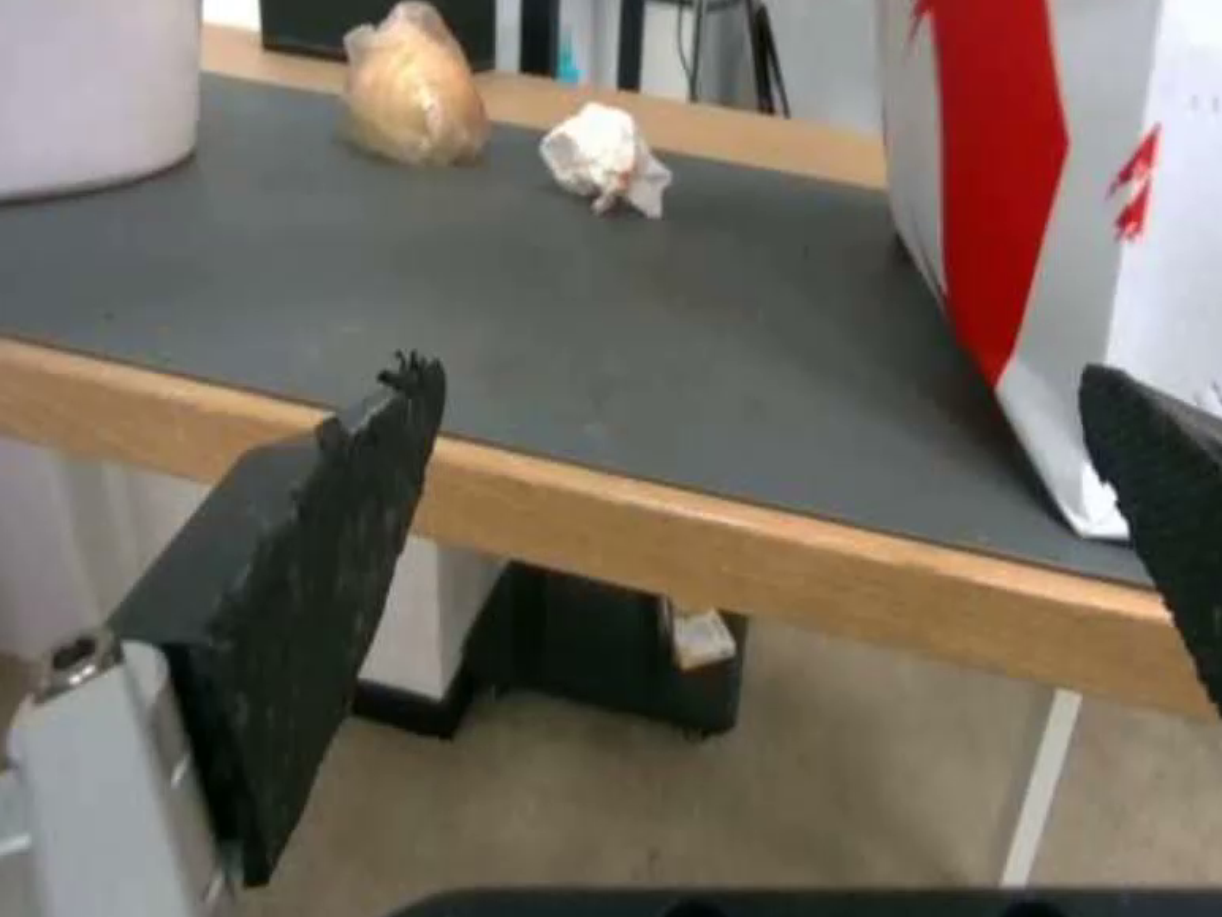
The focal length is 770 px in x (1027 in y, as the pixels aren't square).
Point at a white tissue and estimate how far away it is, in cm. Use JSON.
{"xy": [600, 159], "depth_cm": 43.9}
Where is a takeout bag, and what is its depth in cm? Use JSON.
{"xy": [1170, 35], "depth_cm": 19.6}
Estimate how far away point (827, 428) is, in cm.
26.5
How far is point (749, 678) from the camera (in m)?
1.350
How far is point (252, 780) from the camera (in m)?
0.077
